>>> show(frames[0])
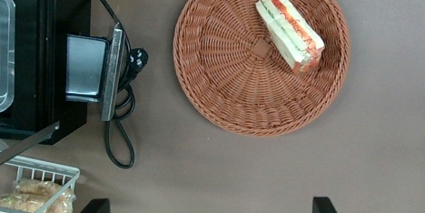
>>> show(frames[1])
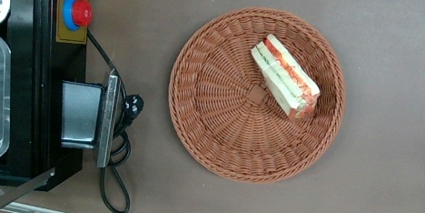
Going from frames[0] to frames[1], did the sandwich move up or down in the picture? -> down
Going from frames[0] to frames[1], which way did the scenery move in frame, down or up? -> down
